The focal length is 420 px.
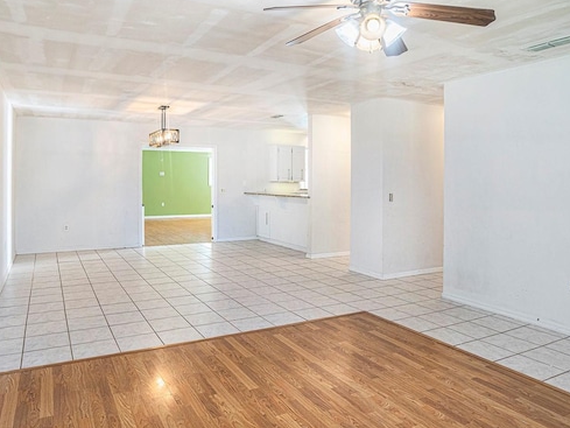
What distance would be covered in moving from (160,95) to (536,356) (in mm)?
4612

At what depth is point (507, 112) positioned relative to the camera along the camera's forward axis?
4.06 metres

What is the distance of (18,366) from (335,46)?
325cm

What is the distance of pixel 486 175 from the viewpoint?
4.30 m

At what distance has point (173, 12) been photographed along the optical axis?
8.46 ft

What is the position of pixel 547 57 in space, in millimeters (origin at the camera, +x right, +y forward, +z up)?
(2207, 3594, 1321)

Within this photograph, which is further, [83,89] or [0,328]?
[83,89]

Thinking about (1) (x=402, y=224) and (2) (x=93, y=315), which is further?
(1) (x=402, y=224)

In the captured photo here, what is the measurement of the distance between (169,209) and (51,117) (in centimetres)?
623

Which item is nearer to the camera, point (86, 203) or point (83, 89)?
point (83, 89)

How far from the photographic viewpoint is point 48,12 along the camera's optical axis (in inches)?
100

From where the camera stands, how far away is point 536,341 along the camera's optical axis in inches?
140

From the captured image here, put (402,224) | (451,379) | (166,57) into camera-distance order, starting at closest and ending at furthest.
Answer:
(451,379) → (166,57) → (402,224)

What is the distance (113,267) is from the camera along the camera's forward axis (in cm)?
611

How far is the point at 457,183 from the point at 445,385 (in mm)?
2437

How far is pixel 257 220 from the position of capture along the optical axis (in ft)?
29.8

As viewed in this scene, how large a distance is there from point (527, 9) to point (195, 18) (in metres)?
2.08

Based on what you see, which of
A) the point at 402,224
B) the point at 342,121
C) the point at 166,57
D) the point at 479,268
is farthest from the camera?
the point at 342,121

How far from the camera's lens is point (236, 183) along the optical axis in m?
8.84

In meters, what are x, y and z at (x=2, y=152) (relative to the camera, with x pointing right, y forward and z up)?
(-3.31, 4.78, 0.73)

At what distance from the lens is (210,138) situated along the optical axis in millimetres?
8460

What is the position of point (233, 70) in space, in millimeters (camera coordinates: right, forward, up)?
(-493, 3961, 1377)

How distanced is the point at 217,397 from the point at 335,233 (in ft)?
15.7
